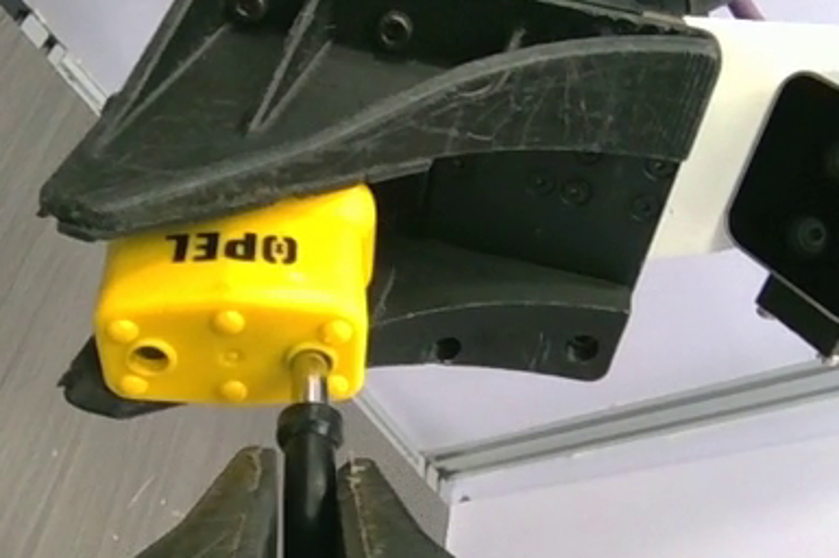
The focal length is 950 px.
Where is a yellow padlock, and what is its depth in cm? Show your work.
Location: (238, 290)
Endpoints: (99, 295), (367, 295)
Apparent size = 367 - 99 = 268 px
Physical size ≈ 4.3 cm
Depth = focal length · physical size / apparent size = 950 · 4.3 / 268 = 15.2 cm
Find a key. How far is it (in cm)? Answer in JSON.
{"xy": [310, 469], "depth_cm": 13.6}
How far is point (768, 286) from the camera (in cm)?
21.4
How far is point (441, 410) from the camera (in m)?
1.069
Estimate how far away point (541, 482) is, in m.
1.051
